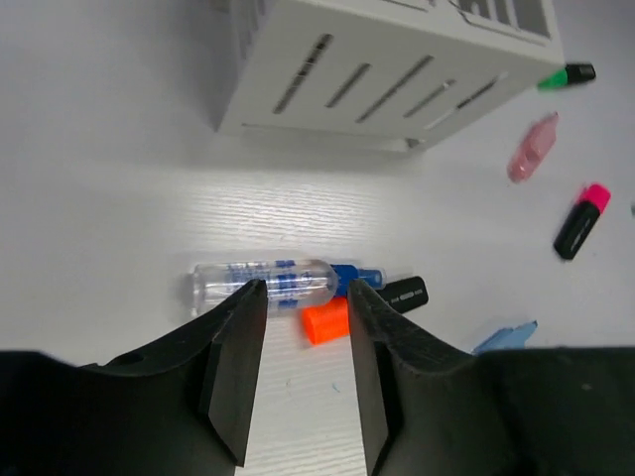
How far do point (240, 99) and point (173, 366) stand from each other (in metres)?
0.19

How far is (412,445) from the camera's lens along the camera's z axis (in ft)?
0.20

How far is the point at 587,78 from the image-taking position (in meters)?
0.47

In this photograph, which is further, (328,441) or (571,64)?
(571,64)

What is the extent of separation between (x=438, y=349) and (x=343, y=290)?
18.9 centimetres

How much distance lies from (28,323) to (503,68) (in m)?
0.31

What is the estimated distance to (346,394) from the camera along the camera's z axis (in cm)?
27.4

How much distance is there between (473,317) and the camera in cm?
33.6

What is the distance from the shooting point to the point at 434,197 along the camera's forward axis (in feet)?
1.12

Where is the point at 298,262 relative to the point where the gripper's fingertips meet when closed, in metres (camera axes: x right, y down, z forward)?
(-0.009, -0.003, 0.119)

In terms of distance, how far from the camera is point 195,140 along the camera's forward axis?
0.860 feet

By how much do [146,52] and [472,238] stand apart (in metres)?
0.30

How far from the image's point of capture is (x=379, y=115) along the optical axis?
26.9 cm

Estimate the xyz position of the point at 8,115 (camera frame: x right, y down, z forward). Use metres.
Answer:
(-0.178, -0.073, 0.219)

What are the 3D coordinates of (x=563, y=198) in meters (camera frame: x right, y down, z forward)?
(0.266, -0.049, 0.422)

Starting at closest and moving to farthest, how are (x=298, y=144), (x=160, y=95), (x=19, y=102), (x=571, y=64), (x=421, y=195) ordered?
(x=19, y=102) → (x=160, y=95) → (x=298, y=144) → (x=421, y=195) → (x=571, y=64)

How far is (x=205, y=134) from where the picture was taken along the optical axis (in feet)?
0.87

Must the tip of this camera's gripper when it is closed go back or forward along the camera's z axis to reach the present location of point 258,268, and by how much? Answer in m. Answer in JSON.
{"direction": "forward", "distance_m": 0.109}

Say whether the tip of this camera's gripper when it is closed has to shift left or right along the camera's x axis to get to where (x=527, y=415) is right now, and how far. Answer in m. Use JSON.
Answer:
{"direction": "right", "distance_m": 0.022}

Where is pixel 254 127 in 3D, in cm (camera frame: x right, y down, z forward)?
(-4.8, -8.4, 28.0)

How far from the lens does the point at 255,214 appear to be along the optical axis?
270mm

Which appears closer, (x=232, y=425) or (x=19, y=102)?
(x=232, y=425)

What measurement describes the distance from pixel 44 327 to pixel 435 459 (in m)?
0.23

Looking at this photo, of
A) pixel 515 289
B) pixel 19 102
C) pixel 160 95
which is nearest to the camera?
pixel 19 102

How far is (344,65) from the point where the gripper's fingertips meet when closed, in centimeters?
12.8

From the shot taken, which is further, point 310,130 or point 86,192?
point 310,130

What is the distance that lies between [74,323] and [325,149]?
20.5 cm
